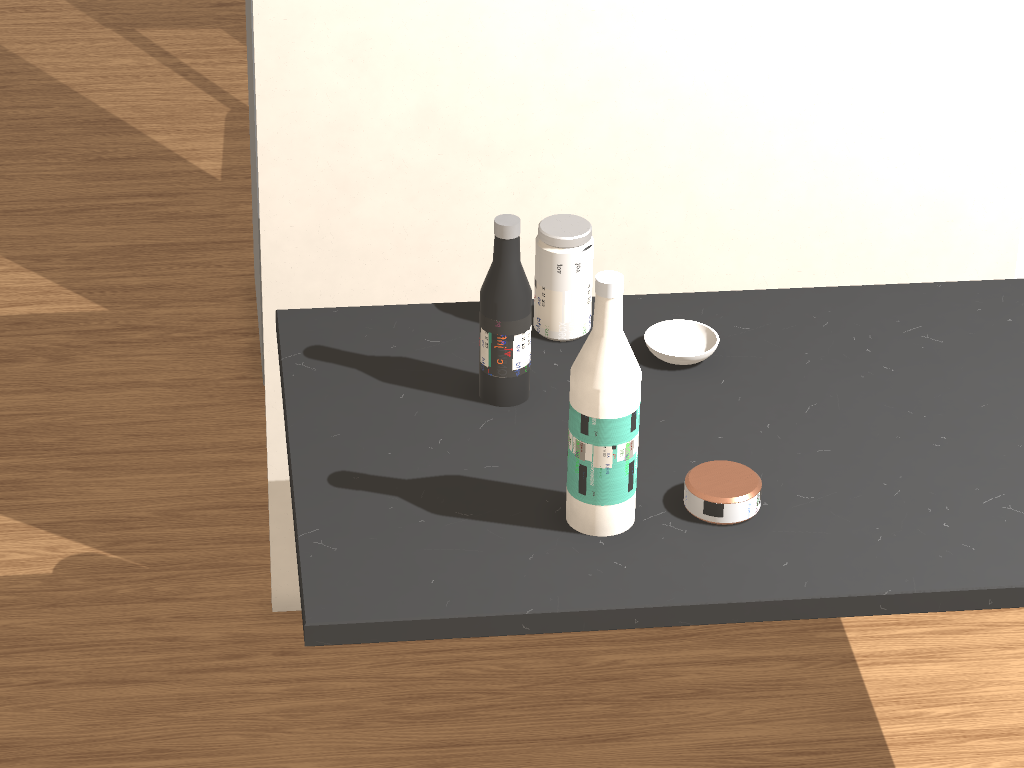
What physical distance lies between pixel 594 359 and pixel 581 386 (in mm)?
34

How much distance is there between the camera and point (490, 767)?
373.0cm

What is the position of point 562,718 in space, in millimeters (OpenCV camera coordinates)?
(68, 450, 3823)

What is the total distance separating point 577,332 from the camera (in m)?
3.452

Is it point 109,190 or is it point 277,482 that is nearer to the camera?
point 277,482

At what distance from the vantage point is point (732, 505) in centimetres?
310.2

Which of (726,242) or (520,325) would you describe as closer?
(520,325)

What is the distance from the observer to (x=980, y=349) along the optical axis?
3.460 metres

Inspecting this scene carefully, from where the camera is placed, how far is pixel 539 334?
11.394 ft

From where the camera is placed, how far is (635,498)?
310.8cm

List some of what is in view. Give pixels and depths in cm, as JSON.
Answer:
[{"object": "jar", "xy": [563, 277], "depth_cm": 340.7}]

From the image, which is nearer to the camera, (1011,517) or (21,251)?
(1011,517)

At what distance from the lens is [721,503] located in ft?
10.172

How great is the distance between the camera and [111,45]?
5.682 metres

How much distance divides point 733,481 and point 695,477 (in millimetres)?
42

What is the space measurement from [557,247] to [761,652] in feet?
2.736

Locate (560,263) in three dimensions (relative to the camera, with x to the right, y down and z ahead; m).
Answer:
(0.058, -0.144, 3.398)

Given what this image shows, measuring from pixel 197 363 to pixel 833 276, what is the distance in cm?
122.3
